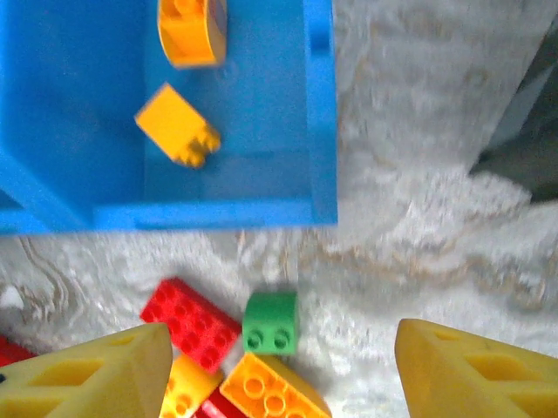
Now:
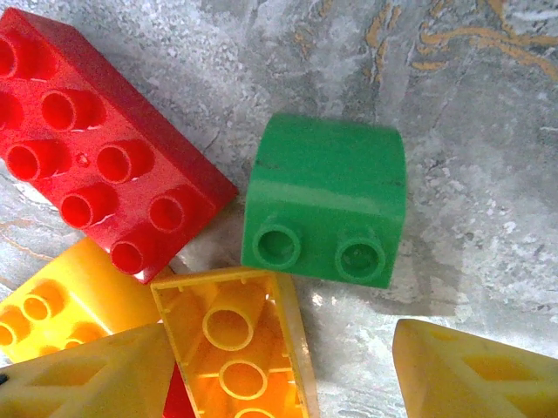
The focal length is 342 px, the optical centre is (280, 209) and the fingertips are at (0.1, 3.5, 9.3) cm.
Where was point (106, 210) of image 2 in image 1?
[197, 344]
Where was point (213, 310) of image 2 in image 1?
[246, 380]
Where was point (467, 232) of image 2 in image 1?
[336, 329]
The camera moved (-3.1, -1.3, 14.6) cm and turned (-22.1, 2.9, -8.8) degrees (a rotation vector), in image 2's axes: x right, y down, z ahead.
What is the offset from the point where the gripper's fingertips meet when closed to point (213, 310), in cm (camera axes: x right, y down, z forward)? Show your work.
Match in image 1: (246, 380)
Lens distortion: small
Without the rotation = (246, 380) rotated by (22.1, -2.9, 8.8) degrees = (219, 229)
Shift in y = 229 - 310 = -81 px
Pixels from centre = 229 - 209 = 20 px
Depth = (focal length * move down - pixels from centre * move ahead) / shift = (342 * (-1.3) - 20 * 14.6) / (-81) = (-444.6 - 292) / (-81) = -736.6 / (-81) = 9.1 cm
Right of the camera = (x - centre x) * depth / focal length = (213 - 280) * 9.1 / 342 = -1.8 cm
Down from the camera = (y - centre y) * depth / focal length = (310 - 209) * 9.1 / 342 = 2.7 cm
From the fingertips = (right, down, depth) - fingertips = (-1.8, 2.7, 9.1) - (0.1, 3.5, 9.3) = (-1.9, -0.8, -0.2) cm
Between the fingers? yes
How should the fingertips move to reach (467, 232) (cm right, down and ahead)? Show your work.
Match in image 1: (336, 329)
Lens distortion: small
Without the rotation = (336, 329) rotated by (22.1, -2.9, 8.8) degrees = (308, 198)
Shift in x = 308 - 467 = -159 px
Pixels from centre = 308 - 280 = 28 px
Depth = (focal length * move right - pixels from centre * move ahead) / shift = (342 * (-3.1) - 28 * 14.6) / (-159) = (-1060.2 - 408.8) / (-159) = -1469 / (-159) = 9.2 cm
Right of the camera = (x - centre x) * depth / focal length = (467 - 280) * 9.2 / 342 = 5.0 cm
Down from the camera = (y - centre y) * depth / focal length = (232 - 209) * 9.2 / 342 = 0.6 cm
From the fingertips = (right, down, depth) - fingertips = (5.0, 0.6, 9.2) - (0.1, 3.5, 9.3) = (4.9, -2.9, -0.1) cm
Between the fingers? no
